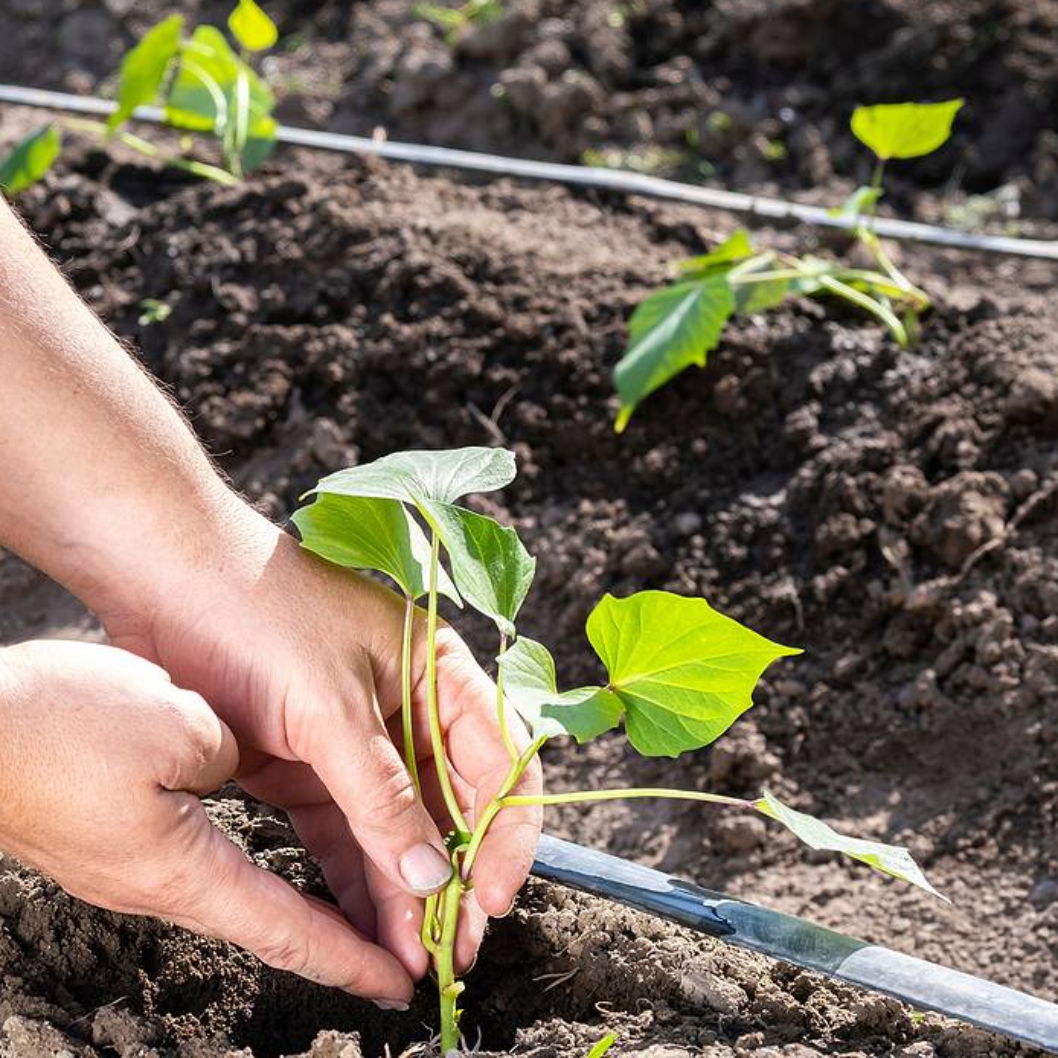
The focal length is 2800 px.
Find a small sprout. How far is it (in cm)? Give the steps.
Location: (630, 641)
Opposite edges: (372, 465), (923, 886)
Span in the image = √((923 − 372)² + (886 − 465)²) = 693 px
Physical span ≈ 21.7 cm
Depth = focal length × physical span / span in the image = 2800 × 21.7 / 693 = 87.7 cm
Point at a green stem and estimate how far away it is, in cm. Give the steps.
Location: (433, 695)
Opposite edges: (433, 531), (461, 833)
Span in the image = √((461 − 433)² + (833 − 531)²) = 303 px
Physical span ≈ 9.6 cm
Depth = focal length × physical span / span in the image = 2800 × 9.6 / 303 = 88.7 cm
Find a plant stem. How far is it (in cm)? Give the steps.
Location: (619, 795)
Opposite edges: (496, 805), (747, 799)
Span in the image = √((747 − 496)² + (805 − 799)²) = 251 px
Physical span ≈ 7.6 cm
Depth = focal length × physical span / span in the image = 2800 × 7.6 / 251 = 84.8 cm
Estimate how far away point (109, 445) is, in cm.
93.5
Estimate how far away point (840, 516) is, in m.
1.244
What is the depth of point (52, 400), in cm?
92.8
